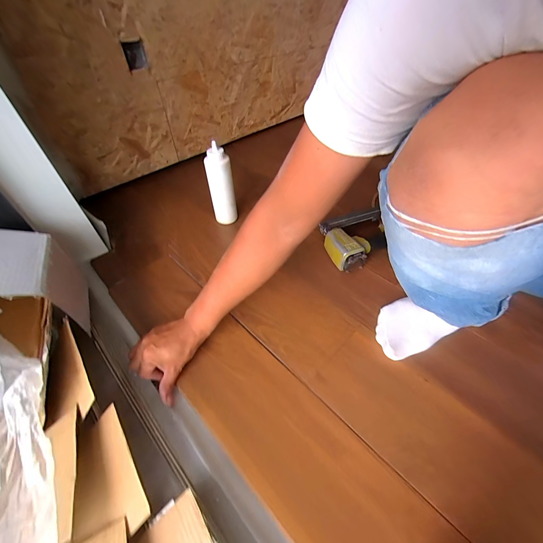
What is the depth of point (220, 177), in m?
0.663
